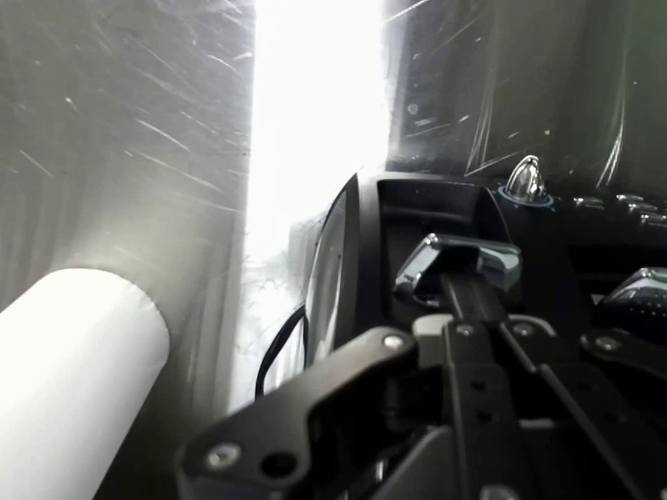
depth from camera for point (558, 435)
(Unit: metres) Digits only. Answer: 0.090
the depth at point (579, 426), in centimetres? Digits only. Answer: 8.5
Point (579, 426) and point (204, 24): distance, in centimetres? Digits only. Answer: 24.8
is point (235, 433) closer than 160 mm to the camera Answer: Yep
